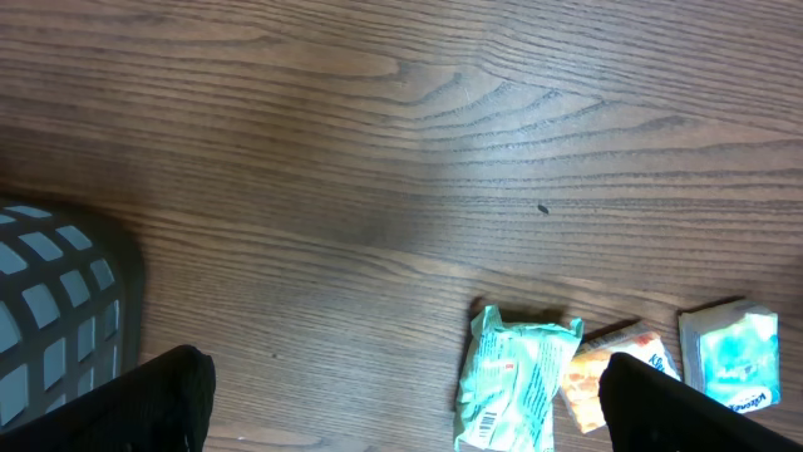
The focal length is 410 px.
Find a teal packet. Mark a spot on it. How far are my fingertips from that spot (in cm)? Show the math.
Where the fingertips would meet: pixel (399, 371), depth ≈ 9.5 cm
Teal packet: pixel (520, 355), depth ≈ 26.9 cm
Forward = object depth − fingertip depth = 26.9 − 9.5 = 17.4 cm
Right of the fingertips ≈ 7.8 cm
Down from the fingertips ≈ 5.1 cm
Distance = √(forward² + right² + down²) = √(17.4² + 7.8² + 5.1²) = 19.7 cm
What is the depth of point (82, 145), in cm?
26.6
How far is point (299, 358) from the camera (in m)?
0.303
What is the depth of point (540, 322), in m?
0.293
